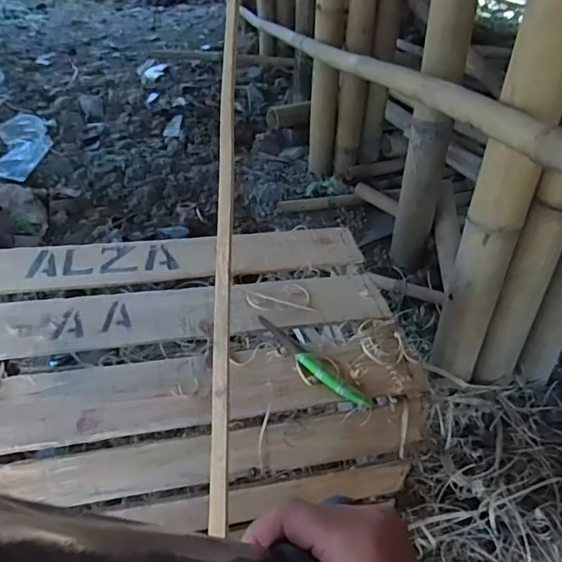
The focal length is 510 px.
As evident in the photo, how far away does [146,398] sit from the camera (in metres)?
0.55

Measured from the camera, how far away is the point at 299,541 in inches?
9.82

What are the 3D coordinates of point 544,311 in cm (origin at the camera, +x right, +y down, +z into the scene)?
(47.8, 5.5, 92.3)

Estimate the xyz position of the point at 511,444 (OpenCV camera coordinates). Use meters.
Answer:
(0.386, 0.274, 0.852)

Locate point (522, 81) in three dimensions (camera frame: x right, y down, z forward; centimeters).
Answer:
(31.2, -25.8, 65.8)

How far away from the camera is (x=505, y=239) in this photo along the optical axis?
0.79 metres

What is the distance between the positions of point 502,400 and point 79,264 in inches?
30.57

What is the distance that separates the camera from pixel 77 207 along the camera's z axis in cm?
148.2

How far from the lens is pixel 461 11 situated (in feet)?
3.32

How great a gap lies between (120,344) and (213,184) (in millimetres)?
1062

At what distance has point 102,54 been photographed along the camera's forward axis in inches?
99.70

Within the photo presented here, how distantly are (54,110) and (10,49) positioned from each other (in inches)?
31.17

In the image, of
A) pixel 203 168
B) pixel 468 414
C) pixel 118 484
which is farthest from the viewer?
pixel 203 168

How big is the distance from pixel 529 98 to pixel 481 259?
24.8 cm

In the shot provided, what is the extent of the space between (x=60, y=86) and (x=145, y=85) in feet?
1.14

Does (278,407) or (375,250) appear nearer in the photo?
(278,407)

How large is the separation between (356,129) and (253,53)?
3.464 ft

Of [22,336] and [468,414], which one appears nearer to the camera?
[22,336]

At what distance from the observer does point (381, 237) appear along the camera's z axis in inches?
55.26

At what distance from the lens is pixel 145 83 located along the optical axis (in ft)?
7.40

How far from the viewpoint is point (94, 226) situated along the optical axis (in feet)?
4.70

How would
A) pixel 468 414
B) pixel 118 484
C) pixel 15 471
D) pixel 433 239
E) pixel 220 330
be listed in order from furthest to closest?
pixel 433 239 > pixel 468 414 > pixel 118 484 > pixel 15 471 > pixel 220 330

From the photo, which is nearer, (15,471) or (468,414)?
(15,471)
